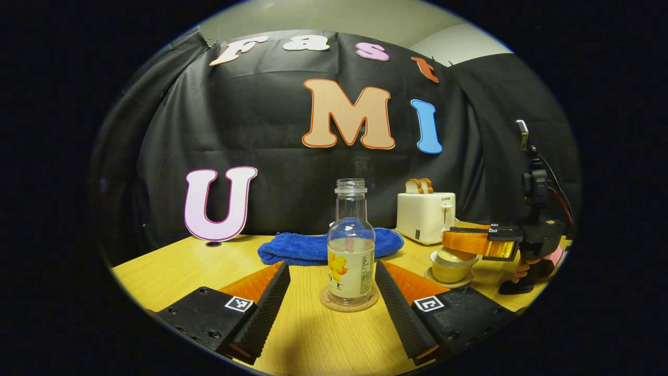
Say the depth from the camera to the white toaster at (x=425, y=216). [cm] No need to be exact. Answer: approx. 39 centimeters
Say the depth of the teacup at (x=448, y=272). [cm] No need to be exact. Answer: approx. 17 centimeters
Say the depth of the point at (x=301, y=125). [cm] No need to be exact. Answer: approx. 52 centimeters
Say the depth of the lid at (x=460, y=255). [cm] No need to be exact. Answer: approx. 17 centimeters
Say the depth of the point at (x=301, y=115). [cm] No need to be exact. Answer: approx. 51 centimeters
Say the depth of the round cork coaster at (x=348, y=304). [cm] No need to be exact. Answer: approx. 16 centimeters
